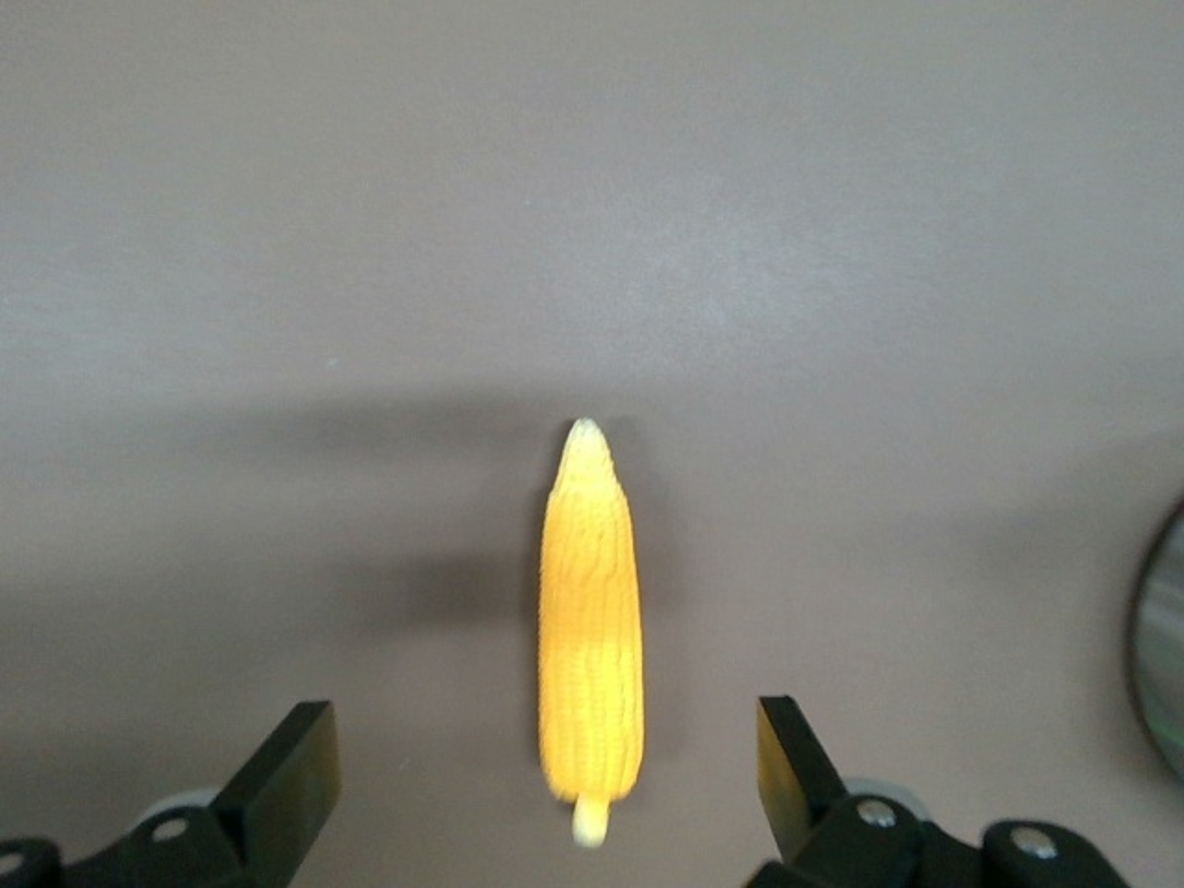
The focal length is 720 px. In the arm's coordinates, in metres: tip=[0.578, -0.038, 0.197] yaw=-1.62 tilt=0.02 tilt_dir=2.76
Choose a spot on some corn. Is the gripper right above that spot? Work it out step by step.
Corn: pixel (592, 629)
Spot straight below the gripper: (571, 537)
Error right in the picture ≈ 0.009 m
Error up in the picture ≈ -0.042 m
Picture right, in the arm's axes = (cos(yaw), sin(yaw)) = (cos(-1.62), sin(-1.62)) = (-0.049, -0.999)
Picture up, in the arm's axes = (-sin(yaw), cos(yaw)) = (0.999, -0.049)
Move = error right * picture right + error up * picture up = 0.009 * (-0.049, -0.999) + (-0.042) * (0.999, -0.049) = (-0.042, -0.007) m
Target = tip + move = (0.578, -0.038) + (-0.042, -0.007) = (0.536, -0.045) m
Distance to move = sqrt((-0.042)^2 + (-0.007)^2) = 0.043 m
Lined up (within 0.02 m)? 0.043 >= 0.02, so no
